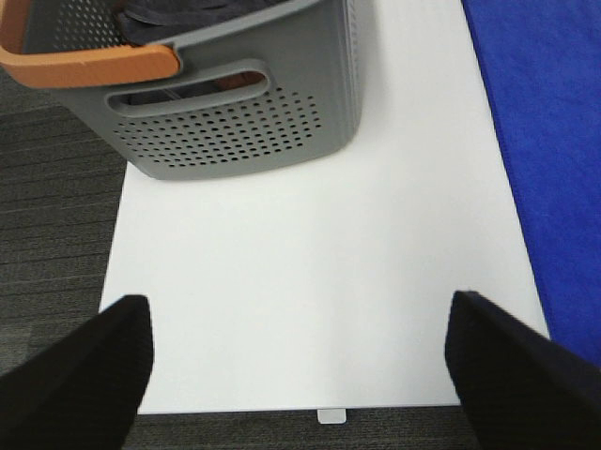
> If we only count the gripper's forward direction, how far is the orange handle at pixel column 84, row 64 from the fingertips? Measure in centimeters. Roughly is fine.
About 21 centimeters.
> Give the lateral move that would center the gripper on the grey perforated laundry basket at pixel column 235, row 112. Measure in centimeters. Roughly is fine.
Left 5 centimeters.
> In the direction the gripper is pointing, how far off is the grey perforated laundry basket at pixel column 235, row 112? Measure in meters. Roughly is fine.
About 0.26 meters.
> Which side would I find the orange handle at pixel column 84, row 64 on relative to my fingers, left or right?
Left.
